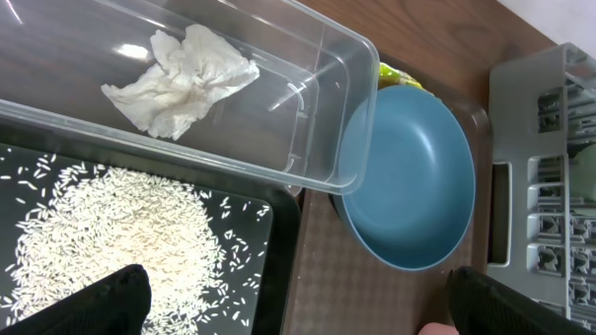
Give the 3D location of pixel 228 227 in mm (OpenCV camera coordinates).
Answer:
(-65, 56, 298)

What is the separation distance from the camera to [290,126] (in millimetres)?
336

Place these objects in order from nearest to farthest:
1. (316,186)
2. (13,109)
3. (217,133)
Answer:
(13,109) < (316,186) < (217,133)

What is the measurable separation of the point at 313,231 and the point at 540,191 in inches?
12.85

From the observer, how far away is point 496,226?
1.537 ft

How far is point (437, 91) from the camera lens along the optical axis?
0.450m

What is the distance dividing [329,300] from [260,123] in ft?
0.655

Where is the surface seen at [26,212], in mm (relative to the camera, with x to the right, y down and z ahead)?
(-198, 33, 231)

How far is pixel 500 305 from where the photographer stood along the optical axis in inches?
2.89

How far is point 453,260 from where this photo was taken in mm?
435

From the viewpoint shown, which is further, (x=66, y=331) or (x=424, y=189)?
(x=424, y=189)

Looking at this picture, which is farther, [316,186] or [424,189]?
[424,189]

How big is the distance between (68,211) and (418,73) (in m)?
0.425

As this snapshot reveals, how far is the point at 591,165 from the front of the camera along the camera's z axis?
0.465 metres

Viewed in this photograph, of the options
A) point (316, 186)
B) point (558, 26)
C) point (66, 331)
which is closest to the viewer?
point (66, 331)

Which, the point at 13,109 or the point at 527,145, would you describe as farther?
the point at 527,145

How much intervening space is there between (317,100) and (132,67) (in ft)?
0.576

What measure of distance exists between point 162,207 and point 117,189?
3.7 cm

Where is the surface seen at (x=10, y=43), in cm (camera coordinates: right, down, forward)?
(-21.6, -9.3, 23.9)

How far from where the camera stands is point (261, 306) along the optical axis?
304 mm

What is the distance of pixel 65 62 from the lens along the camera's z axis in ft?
0.831

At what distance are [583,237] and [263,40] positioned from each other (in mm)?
673

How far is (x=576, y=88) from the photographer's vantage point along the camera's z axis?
0.538 m
